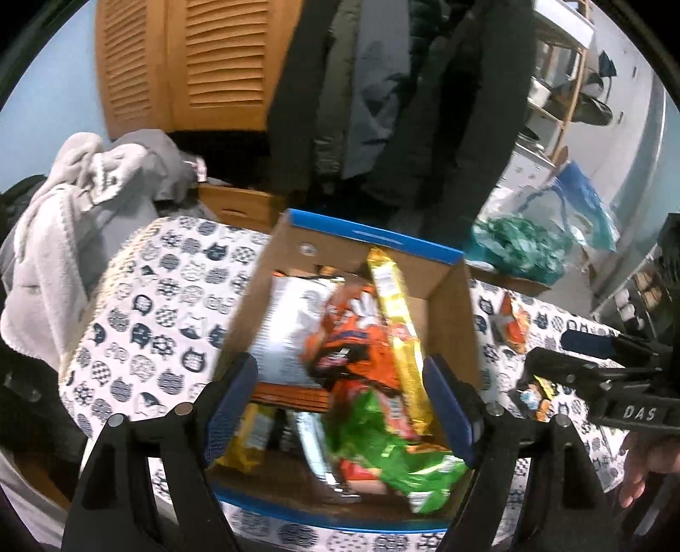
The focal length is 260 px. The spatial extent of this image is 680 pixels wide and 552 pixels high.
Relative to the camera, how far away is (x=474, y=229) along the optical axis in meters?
0.52

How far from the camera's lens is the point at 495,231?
52.5 centimetres

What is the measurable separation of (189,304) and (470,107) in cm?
59.0

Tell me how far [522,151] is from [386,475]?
84.5 centimetres

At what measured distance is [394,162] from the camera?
0.54 metres

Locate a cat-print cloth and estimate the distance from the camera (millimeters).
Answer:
[161,322], 317 millimeters

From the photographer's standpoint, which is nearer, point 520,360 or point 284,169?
point 520,360

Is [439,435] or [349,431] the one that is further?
[439,435]

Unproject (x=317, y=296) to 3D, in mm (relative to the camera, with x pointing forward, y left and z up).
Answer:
(260, 21, -10)

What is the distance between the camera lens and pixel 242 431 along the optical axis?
7.58 inches

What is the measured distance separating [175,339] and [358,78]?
1.781 ft

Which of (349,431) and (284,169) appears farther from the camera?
(284,169)

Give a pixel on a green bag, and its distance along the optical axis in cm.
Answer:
(382, 450), 18.2 cm

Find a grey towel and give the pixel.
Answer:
[63, 237]

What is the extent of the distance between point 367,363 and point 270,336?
10.2 centimetres

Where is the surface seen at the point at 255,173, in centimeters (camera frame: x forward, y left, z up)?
(79.8, 28.1, 38.4)

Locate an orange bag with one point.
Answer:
[352, 339]

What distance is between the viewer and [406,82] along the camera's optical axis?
42.1cm

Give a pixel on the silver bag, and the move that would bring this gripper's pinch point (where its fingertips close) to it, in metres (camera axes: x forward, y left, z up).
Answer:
[293,322], offset (0.092, 0.039, 0.003)

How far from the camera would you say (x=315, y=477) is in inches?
7.83

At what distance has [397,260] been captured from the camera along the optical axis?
0.33 m

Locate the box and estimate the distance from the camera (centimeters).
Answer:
[374,237], 31.0 centimeters

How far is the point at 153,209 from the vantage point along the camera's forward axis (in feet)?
1.31
